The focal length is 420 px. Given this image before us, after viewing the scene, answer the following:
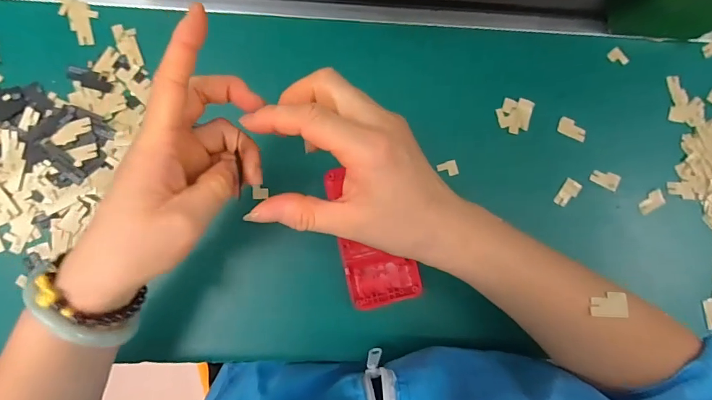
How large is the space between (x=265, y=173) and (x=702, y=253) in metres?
0.42

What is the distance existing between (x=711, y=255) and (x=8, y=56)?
655mm

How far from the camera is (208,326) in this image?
37.4 centimetres

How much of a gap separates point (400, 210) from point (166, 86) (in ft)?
0.43

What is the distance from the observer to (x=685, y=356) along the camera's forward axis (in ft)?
0.85

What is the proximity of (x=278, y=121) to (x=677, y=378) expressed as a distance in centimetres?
28.1

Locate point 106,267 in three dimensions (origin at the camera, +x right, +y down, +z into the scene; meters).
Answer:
(-0.124, 0.034, 0.204)

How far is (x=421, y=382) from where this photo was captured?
0.889 ft

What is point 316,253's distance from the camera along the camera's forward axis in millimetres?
401

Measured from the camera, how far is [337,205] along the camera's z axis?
22.2 cm

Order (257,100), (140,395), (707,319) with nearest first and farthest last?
(257,100), (707,319), (140,395)

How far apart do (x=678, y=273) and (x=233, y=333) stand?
0.43 meters

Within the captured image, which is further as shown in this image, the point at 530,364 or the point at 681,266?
the point at 681,266

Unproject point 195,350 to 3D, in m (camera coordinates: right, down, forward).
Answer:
(-0.142, 0.133, 0.366)

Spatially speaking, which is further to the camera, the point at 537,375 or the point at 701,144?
the point at 701,144

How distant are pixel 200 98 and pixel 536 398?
0.889 ft

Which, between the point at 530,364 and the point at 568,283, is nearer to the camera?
the point at 568,283

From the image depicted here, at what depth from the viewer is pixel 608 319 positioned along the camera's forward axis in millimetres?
259

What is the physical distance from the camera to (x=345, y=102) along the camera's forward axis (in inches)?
8.70

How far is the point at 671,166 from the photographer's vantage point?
15.91 inches

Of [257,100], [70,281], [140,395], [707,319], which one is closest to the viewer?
[70,281]

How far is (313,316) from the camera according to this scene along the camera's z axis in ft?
1.28

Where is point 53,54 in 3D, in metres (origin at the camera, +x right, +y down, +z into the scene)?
(-0.255, -0.123, 0.348)
